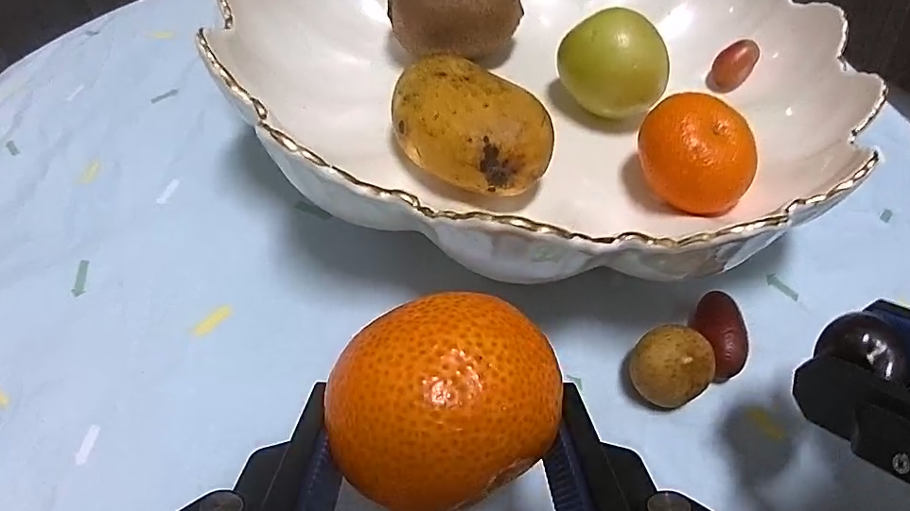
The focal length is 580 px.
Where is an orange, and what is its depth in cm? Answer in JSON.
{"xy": [442, 399], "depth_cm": 8.8}
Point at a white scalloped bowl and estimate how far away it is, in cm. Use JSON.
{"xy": [306, 53], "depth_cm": 24.8}
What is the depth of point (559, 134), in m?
0.24
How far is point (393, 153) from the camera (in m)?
0.23
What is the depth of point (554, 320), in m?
0.19
